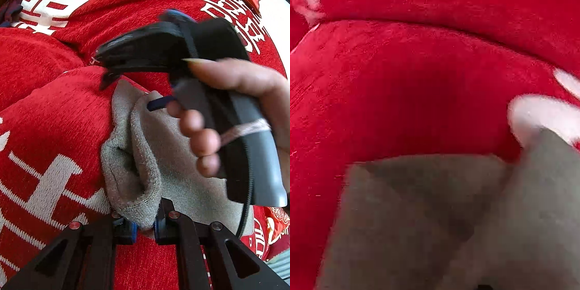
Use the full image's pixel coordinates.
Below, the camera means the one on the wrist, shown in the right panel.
Depth comparison of pixel (430,220) and pixel (419,90): the farther is pixel (419,90).
Pixel (514,197) lies at roughly twelve centimetres from the camera.
The camera sees the cloth near (555,269) at a depth of eleven centimetres.
Between pixel (364,289) and pixel (321,4), the one that comes first in depth is pixel (364,289).
Going straight from pixel (514,197) to pixel (364,289) covers six centimetres.
Looking through the camera, pixel (537,281) is about ten centimetres away.
